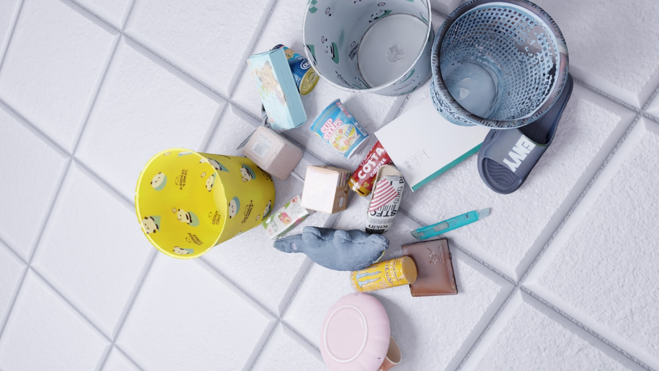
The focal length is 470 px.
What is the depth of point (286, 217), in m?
1.107
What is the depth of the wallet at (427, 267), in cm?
102.1
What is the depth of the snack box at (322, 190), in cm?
106.3
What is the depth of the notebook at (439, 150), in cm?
97.6
